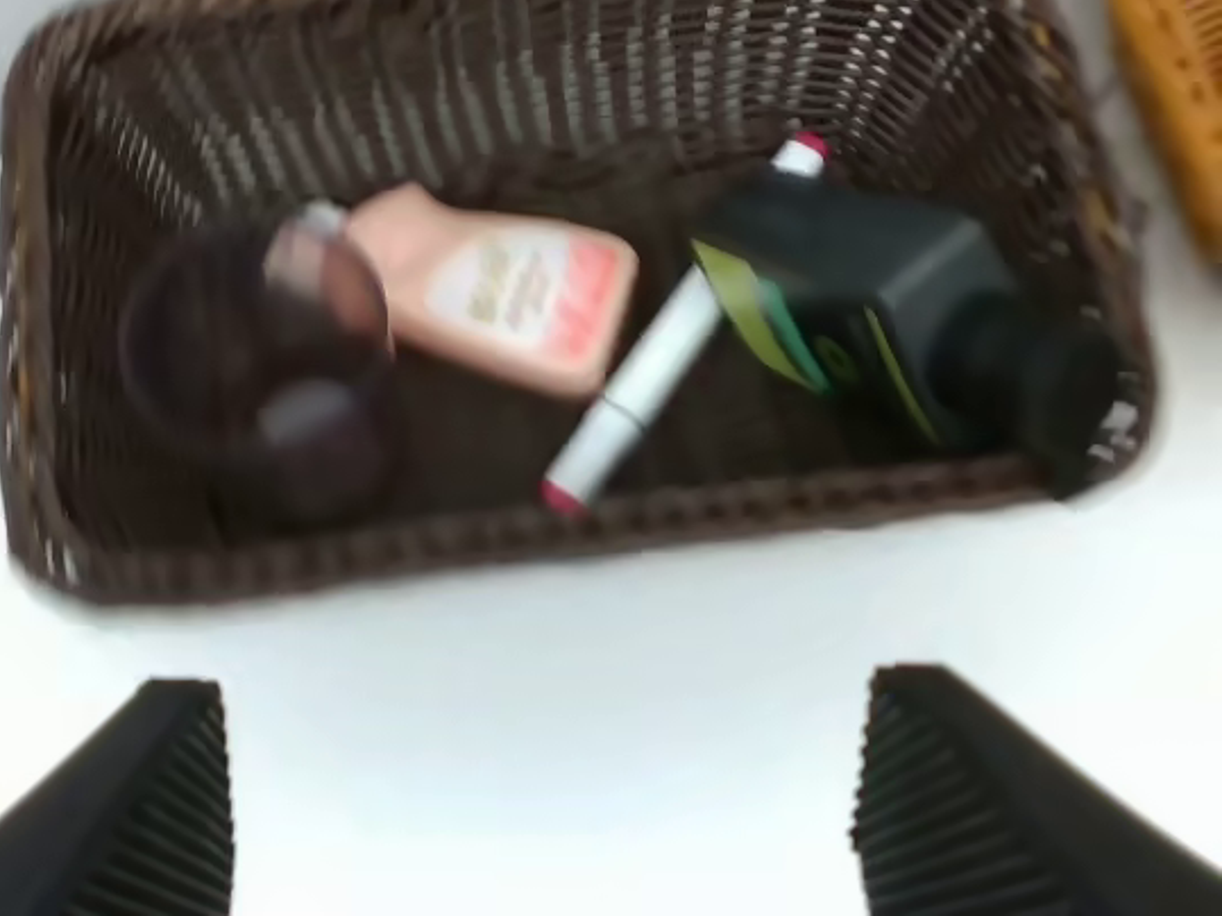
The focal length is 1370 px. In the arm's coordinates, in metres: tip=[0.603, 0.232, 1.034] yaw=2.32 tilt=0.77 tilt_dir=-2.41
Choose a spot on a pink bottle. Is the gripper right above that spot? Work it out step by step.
Pink bottle: at (497, 295)
Going straight down, the gripper lands at: (501, 854)
Offset right in the picture ~ -0.001 m
Offset up in the picture ~ 0.162 m
Picture right, in the arm's axes = (cos(yaw), sin(yaw)) = (cos(2.32), sin(2.32)) = (-0.681, 0.732)
Picture up, in the arm's axes = (-sin(yaw), cos(yaw)) = (-0.732, -0.681)
Move = offset right * picture right + offset up * picture up = -0.001 * (-0.681, 0.732) + 0.162 * (-0.732, -0.681) = (-0.118, -0.111) m
Goal = tip + move = (0.603, 0.232) + (-0.118, -0.111) = (0.485, 0.121) m
Length of the move = sqrt((-0.118)**2 + (-0.111)**2) = 0.162 m
Lined up (within 0.02 m)? 0.162 >= 0.02, so no
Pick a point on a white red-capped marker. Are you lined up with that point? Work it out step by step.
White red-capped marker: at (635, 395)
Going straight down, the gripper lands at: (501, 854)
Offset right in the picture ~ 0.043 m
Offset up in the picture ~ 0.134 m
Picture right, in the arm's axes = (cos(yaw), sin(yaw)) = (cos(2.32), sin(2.32)) = (-0.681, 0.732)
Picture up, in the arm's axes = (-sin(yaw), cos(yaw)) = (-0.732, -0.681)
Move = offset right * picture right + offset up * picture up = 0.043 * (-0.681, 0.732) + 0.134 * (-0.732, -0.681) = (-0.127, -0.060) m
Goal = tip + move = (0.603, 0.232) + (-0.127, -0.060) = (0.476, 0.172) m
Length of the move = sqrt((-0.127)**2 + (-0.060)**2) = 0.140 m
Lined up (within 0.02 m)? 0.140 >= 0.02, so no
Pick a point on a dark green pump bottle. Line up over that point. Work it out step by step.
Dark green pump bottle: at (885, 314)
Going straight down, the gripper lands at: (501, 854)
Offset right in the picture ~ 0.094 m
Offset up in the picture ~ 0.120 m
Picture right, in the arm's axes = (cos(yaw), sin(yaw)) = (cos(2.32), sin(2.32)) = (-0.681, 0.732)
Picture up, in the arm's axes = (-sin(yaw), cos(yaw)) = (-0.732, -0.681)
Move = offset right * picture right + offset up * picture up = 0.094 * (-0.681, 0.732) + 0.120 * (-0.732, -0.681) = (-0.152, -0.013) m
Goal = tip + move = (0.603, 0.232) + (-0.152, -0.013) = (0.451, 0.219) m
Length of the move = sqrt((-0.152)**2 + (-0.013)**2) = 0.153 m
Lined up already (within 0.02 m)? 0.153 >= 0.02, so no
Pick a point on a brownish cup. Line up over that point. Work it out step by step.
Brownish cup: at (261, 361)
Going straight down, the gripper lands at: (501, 854)
Offset right in the picture ~ -0.079 m
Offset up in the picture ~ 0.156 m
Picture right, in the arm's axes = (cos(yaw), sin(yaw)) = (cos(2.32), sin(2.32)) = (-0.681, 0.732)
Picture up, in the arm's axes = (-sin(yaw), cos(yaw)) = (-0.732, -0.681)
Move = offset right * picture right + offset up * picture up = -0.079 * (-0.681, 0.732) + 0.156 * (-0.732, -0.681) = (-0.060, -0.164) m
Goal = tip + move = (0.603, 0.232) + (-0.060, -0.164) = (0.543, 0.068) m
Length of the move = sqrt((-0.060)**2 + (-0.164)**2) = 0.175 m
Lined up already (within 0.02 m)? 0.175 >= 0.02, so no
